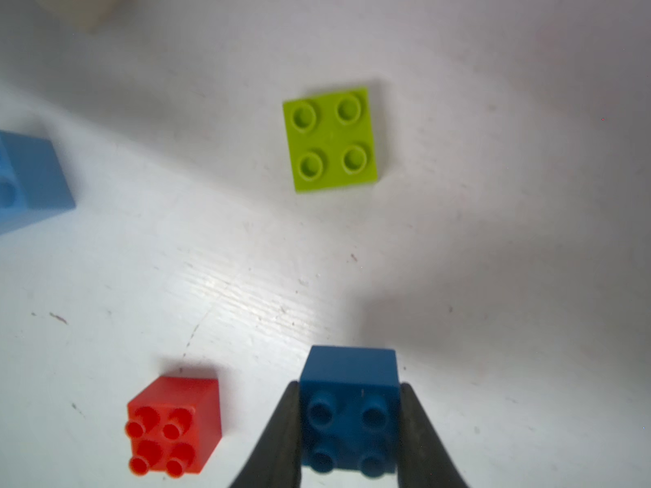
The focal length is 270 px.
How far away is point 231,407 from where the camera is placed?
0.143m

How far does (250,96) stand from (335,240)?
0.226 feet

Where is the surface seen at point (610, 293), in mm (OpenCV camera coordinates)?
(129, 21, 114)

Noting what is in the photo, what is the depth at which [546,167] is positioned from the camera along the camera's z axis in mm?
110

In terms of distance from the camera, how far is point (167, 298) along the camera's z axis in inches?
5.44

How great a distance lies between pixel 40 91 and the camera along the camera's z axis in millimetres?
132

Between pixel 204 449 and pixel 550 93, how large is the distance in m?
0.210

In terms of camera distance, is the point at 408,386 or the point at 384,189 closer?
the point at 408,386

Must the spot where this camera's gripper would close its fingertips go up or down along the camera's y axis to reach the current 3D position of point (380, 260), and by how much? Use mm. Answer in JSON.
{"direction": "up", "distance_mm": 43}

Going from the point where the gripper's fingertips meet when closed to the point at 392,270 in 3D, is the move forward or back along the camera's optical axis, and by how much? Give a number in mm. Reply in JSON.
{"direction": "forward", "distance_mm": 29}

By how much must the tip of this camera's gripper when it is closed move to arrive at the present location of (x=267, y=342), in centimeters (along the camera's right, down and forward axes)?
(-3.6, -0.6, 4.1)

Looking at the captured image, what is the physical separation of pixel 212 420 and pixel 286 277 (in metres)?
0.075

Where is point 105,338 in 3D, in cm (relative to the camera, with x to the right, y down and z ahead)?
(-10.9, 4.4, 14.5)

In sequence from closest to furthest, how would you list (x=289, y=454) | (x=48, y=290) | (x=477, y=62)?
1. (x=289, y=454)
2. (x=477, y=62)
3. (x=48, y=290)

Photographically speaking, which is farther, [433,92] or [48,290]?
[48,290]

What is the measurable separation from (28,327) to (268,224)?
0.133 meters

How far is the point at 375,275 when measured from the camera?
0.125 metres

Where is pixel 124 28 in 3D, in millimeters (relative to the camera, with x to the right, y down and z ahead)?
(-86, -86, 124)

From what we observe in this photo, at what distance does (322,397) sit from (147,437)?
0.097 meters

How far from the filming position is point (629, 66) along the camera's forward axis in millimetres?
102

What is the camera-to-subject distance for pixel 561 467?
0.127m

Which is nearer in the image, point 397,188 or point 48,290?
point 397,188

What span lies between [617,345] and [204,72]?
0.218 meters

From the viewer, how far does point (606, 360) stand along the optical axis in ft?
0.387

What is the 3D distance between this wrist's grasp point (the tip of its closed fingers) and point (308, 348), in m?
0.042

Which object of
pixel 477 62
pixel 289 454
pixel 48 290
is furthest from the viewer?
pixel 48 290

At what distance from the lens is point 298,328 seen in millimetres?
133
